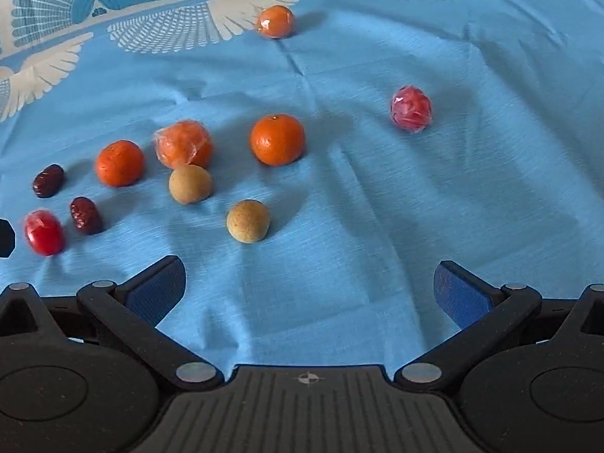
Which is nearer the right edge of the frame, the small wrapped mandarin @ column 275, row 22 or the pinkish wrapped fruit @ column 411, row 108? the pinkish wrapped fruit
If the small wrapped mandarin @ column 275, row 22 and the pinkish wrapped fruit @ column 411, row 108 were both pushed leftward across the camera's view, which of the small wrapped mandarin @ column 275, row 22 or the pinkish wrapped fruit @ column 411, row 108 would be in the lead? the small wrapped mandarin
